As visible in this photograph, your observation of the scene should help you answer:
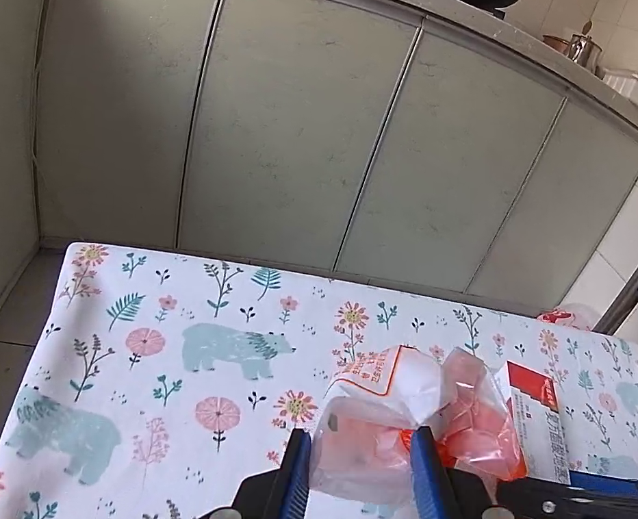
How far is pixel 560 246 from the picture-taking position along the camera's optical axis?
1.089 m

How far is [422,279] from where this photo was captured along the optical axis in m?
1.126

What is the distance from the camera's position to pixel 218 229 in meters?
0.972

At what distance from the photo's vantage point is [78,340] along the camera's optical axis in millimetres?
202

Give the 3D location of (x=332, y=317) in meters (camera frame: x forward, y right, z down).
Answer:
(0.269, 0.008, 0.037)

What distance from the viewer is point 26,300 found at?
2.597 feet

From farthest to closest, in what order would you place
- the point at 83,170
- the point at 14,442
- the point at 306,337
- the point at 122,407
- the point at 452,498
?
the point at 83,170 > the point at 306,337 > the point at 122,407 > the point at 14,442 > the point at 452,498

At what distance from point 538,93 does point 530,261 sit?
50.4 cm

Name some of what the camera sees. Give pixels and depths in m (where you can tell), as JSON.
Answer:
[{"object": "crumpled plastic wrapper", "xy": [387, 418], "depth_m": 0.123}, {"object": "red-and-white ointment box", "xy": [538, 418]}, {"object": "floral tablecloth", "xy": [146, 363], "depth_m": 0.207}]

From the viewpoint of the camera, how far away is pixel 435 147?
90.8 centimetres

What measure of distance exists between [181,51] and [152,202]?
346 millimetres

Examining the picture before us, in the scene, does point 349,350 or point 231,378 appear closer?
point 231,378

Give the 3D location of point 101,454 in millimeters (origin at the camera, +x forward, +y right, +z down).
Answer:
(157, -101, 82)

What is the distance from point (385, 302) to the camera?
0.290 metres

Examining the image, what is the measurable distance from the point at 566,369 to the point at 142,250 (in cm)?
33.5

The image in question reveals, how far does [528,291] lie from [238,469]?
1.215m

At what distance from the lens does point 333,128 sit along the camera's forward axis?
2.847ft

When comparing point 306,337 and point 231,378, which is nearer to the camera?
point 231,378
